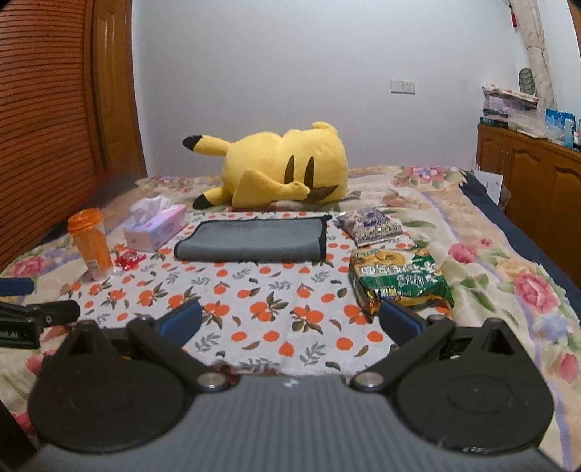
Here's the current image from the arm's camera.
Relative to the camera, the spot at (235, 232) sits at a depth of 58.9 cm.
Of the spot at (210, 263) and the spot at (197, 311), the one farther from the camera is the spot at (210, 263).
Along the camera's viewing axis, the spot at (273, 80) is 156.2 cm out.
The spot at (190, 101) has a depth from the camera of 167.9 cm.
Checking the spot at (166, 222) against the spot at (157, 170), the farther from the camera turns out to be the spot at (157, 170).
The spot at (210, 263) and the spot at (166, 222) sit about 18.2 cm from each other.
